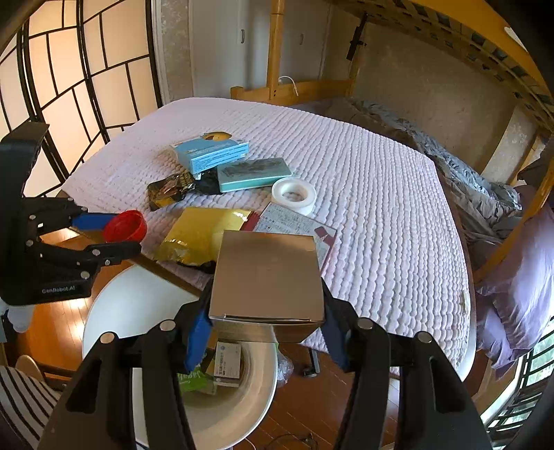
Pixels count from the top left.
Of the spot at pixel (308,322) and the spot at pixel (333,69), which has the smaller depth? The spot at pixel (308,322).
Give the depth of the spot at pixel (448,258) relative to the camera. About 18.6 centimeters.
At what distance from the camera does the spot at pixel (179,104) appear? About 40.4 centimeters.
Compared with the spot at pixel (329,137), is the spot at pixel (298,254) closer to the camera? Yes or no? Yes.
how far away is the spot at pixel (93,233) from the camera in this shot About 18.8 centimeters.
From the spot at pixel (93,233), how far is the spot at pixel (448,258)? About 42.4 centimeters.
